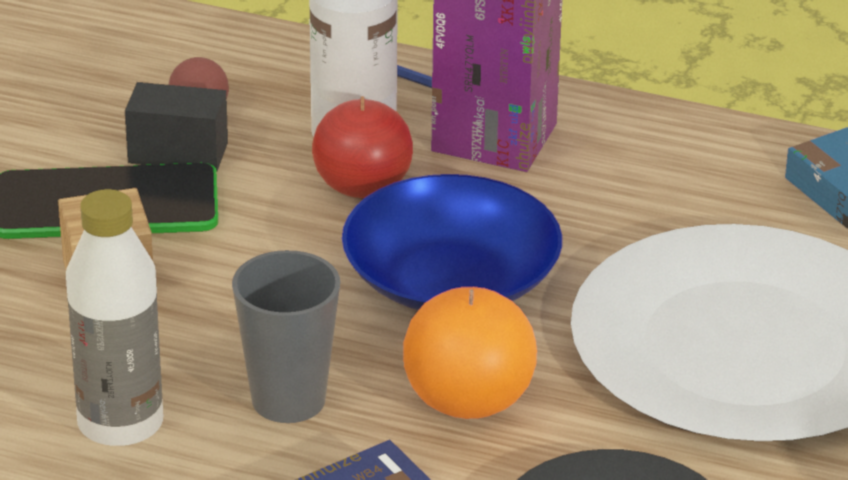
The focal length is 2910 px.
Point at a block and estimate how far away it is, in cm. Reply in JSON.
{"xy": [176, 125], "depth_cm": 198.7}
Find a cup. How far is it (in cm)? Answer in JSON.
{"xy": [287, 331], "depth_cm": 173.6}
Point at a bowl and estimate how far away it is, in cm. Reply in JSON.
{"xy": [451, 238], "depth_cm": 193.9}
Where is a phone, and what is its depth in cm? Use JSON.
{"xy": [156, 186], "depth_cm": 197.7}
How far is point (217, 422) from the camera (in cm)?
178.9
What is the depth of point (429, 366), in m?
1.75
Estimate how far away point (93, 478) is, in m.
1.75
